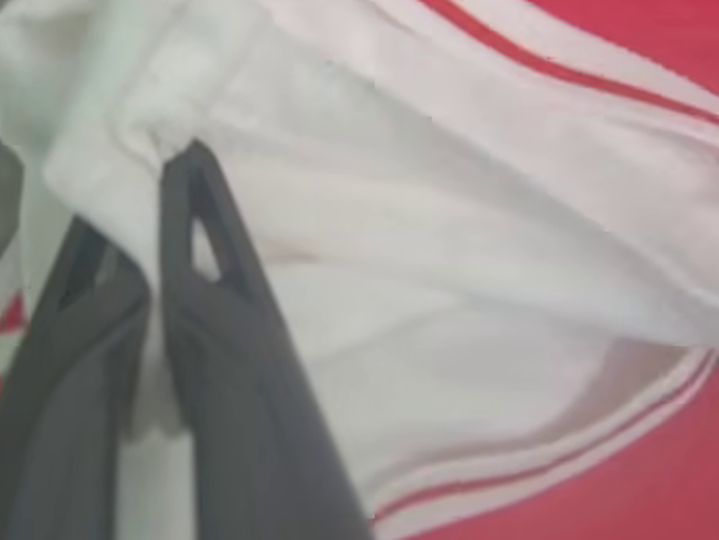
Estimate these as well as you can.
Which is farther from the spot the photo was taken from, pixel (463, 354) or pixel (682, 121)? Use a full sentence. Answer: Between pixel (463, 354) and pixel (682, 121), the greater distance from the camera belongs to pixel (682, 121).
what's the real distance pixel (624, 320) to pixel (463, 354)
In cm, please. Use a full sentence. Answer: A straight line from pixel (624, 320) to pixel (463, 354) would be 3.7cm long.
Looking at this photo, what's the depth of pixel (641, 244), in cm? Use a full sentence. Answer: Along the camera's viewing axis, pixel (641, 244) is 17.1cm out.
